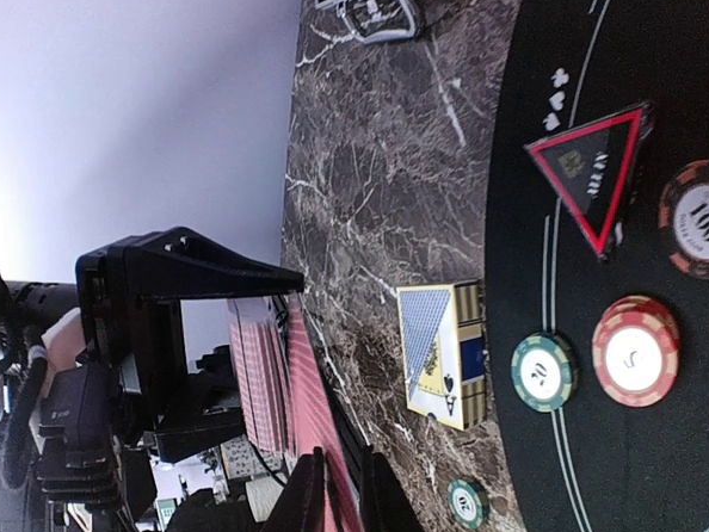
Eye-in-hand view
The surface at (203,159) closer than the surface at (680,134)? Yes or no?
No.
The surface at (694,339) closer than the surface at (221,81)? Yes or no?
Yes.
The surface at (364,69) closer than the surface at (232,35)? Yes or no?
Yes.
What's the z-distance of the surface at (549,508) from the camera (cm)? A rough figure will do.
18
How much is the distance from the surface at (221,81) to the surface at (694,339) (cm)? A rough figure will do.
59
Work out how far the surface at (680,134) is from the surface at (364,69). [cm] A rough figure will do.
28
